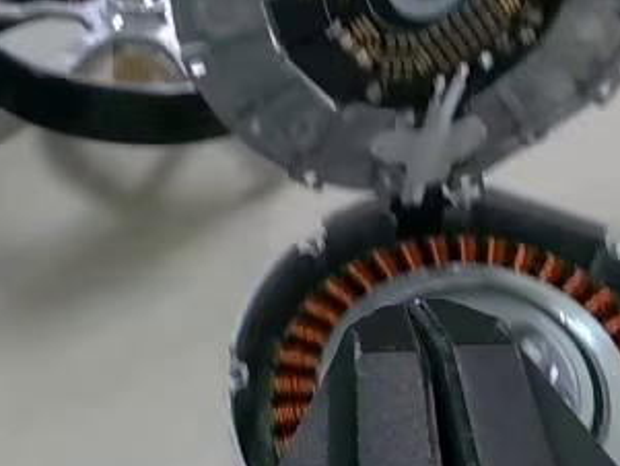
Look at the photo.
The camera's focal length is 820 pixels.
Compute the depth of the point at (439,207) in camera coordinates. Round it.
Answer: 17 centimetres.
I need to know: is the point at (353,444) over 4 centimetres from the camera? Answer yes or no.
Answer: Yes.
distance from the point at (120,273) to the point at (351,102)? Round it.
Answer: 8 centimetres.
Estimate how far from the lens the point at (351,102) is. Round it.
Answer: 16 centimetres.
